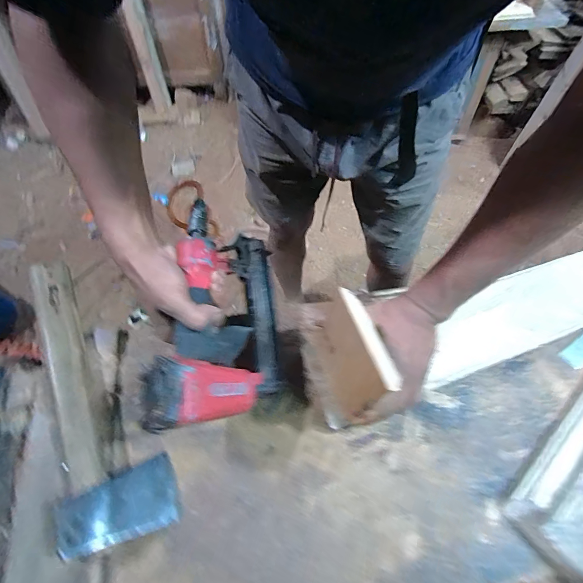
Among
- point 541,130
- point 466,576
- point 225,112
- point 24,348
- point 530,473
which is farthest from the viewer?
point 225,112

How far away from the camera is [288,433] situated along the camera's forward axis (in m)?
0.414

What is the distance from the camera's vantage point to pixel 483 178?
1.560m

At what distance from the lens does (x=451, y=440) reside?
0.428m

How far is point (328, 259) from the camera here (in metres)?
1.343

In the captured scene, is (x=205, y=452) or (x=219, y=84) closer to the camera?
(x=205, y=452)

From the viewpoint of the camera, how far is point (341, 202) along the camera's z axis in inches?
54.54

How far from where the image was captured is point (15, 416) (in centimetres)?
42.5

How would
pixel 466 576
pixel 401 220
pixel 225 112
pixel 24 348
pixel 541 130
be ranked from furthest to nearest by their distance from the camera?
pixel 225 112 → pixel 24 348 → pixel 401 220 → pixel 466 576 → pixel 541 130

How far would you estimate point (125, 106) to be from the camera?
1.105 feet

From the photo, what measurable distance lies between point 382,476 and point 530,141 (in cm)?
38.9

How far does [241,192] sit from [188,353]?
1.299 m

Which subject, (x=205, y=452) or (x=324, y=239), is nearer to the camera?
(x=205, y=452)

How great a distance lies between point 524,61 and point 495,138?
33.7 centimetres

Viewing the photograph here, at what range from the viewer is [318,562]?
35.6cm

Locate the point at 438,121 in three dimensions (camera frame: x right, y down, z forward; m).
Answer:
(0.214, -0.248, 0.482)

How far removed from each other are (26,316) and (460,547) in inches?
63.12

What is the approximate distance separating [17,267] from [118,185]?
61.03 inches

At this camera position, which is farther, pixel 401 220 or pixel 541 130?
pixel 401 220

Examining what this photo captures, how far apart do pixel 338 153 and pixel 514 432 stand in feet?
1.546

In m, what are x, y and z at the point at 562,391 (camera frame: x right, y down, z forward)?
(0.380, 0.140, 0.464)

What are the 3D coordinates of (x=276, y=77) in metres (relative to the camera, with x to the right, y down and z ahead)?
(-0.021, -0.297, 0.459)

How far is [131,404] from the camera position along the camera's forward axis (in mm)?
423
